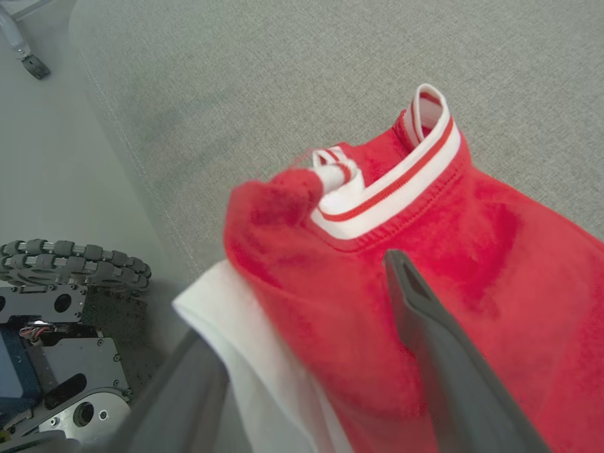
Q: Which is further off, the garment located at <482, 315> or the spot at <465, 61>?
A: the spot at <465, 61>
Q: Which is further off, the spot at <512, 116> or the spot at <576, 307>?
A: the spot at <512, 116>
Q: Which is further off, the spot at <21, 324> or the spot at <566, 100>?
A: the spot at <21, 324>
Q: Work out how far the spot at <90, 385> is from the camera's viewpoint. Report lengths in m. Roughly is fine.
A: approximately 0.33 metres
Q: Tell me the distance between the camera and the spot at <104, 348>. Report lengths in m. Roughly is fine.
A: approximately 0.35 metres
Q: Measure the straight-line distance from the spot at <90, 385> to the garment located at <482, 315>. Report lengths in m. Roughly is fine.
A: approximately 0.39 metres
